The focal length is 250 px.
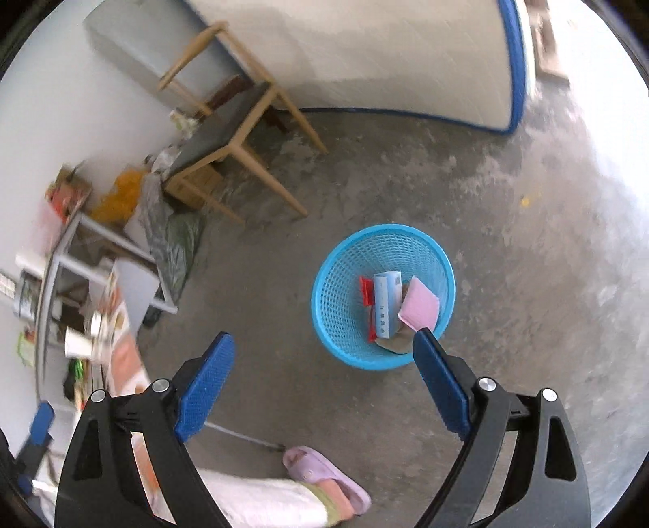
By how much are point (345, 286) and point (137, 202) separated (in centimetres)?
168.3

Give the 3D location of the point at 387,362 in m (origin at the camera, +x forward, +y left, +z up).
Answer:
(0.349, -0.100, -0.142)

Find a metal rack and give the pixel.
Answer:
[90,272]

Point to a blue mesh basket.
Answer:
(336, 267)

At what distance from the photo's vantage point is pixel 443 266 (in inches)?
14.15

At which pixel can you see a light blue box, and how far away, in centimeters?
(385, 305), 49.0 centimeters

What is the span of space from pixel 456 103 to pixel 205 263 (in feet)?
4.152

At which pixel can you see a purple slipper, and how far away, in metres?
(324,474), 0.458 metres

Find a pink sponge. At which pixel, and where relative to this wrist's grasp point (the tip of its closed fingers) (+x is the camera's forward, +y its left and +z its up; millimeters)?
(420, 305), offset (321, -187, -34)

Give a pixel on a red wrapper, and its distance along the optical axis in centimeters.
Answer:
(366, 289), 52.4 centimeters

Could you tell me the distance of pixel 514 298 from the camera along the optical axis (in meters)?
0.444

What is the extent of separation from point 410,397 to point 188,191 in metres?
1.513

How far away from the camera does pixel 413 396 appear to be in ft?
1.599

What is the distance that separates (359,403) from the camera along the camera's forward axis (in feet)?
1.778

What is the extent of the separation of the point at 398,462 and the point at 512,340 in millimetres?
378

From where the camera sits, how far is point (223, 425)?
28.02 inches

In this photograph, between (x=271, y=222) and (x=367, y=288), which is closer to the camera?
(x=367, y=288)

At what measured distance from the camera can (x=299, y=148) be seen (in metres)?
1.097

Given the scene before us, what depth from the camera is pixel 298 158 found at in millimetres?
1065

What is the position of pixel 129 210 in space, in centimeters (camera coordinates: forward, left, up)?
(134.6, 135.8, 40.8)

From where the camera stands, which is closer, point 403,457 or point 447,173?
point 403,457

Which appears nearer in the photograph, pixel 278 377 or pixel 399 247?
pixel 399 247

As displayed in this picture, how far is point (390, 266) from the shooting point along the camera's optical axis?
1.735 ft
